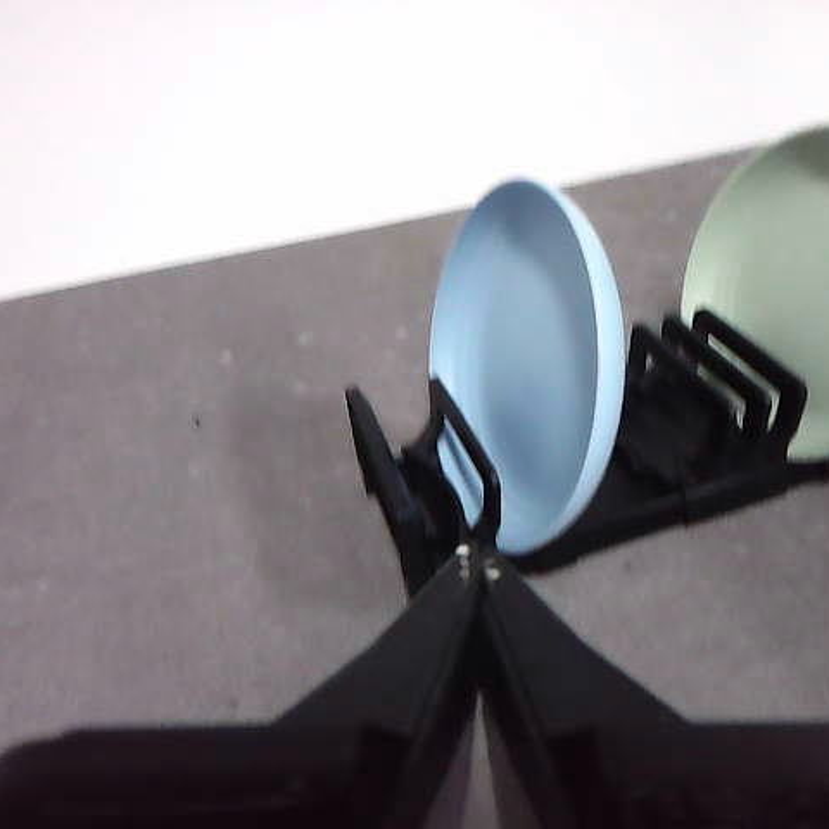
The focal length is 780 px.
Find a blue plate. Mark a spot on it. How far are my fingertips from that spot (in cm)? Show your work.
Where the fingertips would meet: pixel (477, 574), depth ≈ 13.3 cm
Blue plate: pixel (527, 337), depth ≈ 44.0 cm
Forward = object depth − fingertip depth = 44.0 − 13.3 = 30.7 cm
Right of the fingertips ≈ 2.8 cm
Down from the fingertips ≈ -7.1 cm
Straight-line distance = √(forward² + right² + down²) = √(30.7² + 2.8² + (-7.1)²) = 31.6 cm
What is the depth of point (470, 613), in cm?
10.8
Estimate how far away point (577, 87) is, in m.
0.81
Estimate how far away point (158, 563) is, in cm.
46.4
